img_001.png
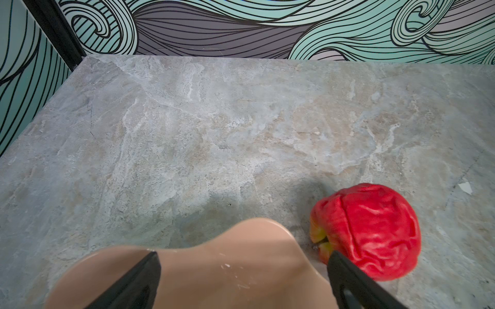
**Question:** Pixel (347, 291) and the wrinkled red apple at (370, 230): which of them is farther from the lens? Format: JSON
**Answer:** {"result": "wrinkled red apple at (370, 230)"}

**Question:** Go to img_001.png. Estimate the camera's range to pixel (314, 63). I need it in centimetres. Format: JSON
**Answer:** {"result_cm": 38.2}

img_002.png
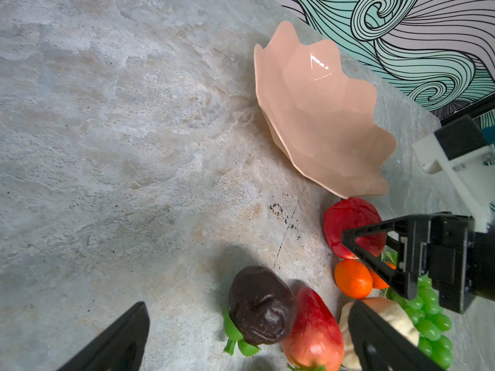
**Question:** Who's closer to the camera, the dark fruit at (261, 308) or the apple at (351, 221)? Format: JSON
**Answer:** {"result": "dark fruit"}

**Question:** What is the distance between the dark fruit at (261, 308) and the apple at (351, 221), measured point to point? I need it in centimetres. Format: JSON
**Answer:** {"result_cm": 15.5}

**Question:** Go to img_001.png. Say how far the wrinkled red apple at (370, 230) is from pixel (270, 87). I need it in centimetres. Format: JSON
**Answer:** {"result_cm": 26.1}

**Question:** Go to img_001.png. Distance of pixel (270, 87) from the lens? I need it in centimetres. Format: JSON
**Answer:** {"result_cm": 31.6}

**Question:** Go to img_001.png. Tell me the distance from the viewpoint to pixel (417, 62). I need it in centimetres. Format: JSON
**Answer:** {"result_cm": 45.0}

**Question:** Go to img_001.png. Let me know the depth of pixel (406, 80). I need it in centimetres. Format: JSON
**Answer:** {"result_cm": 37.1}

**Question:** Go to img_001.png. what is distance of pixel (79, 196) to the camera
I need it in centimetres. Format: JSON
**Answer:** {"result_cm": 17.8}

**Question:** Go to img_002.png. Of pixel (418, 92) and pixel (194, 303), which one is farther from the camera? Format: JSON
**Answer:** {"result": "pixel (418, 92)"}

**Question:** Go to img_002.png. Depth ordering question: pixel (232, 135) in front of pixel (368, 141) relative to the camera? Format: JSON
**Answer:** {"result": true}

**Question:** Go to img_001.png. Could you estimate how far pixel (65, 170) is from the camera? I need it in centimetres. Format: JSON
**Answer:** {"result_cm": 19.4}

